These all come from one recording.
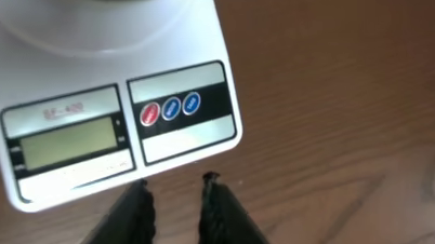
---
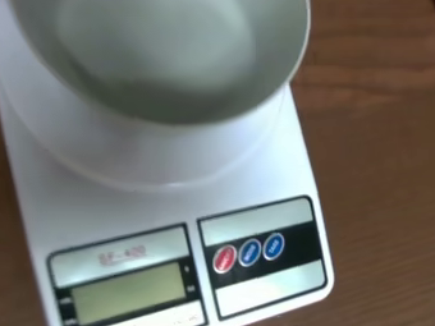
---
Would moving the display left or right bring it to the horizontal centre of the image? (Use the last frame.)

Right.

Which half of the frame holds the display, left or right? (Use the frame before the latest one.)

Left.

